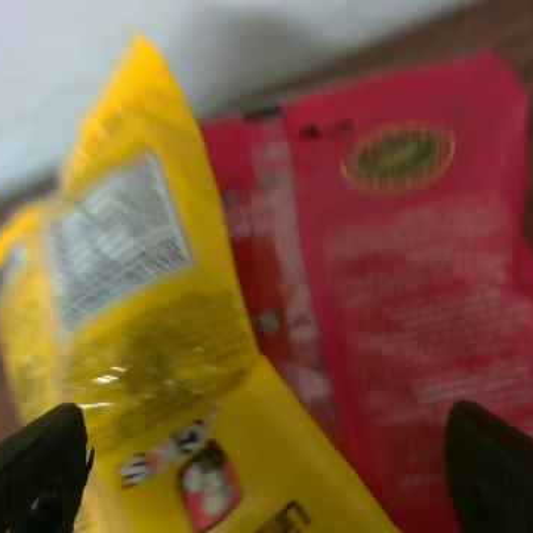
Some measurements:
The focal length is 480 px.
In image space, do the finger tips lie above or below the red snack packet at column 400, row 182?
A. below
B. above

A

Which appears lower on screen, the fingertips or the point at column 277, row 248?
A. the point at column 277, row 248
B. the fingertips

B

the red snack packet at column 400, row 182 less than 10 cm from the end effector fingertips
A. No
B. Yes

B

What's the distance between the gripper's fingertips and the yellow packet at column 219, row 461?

0.010 m

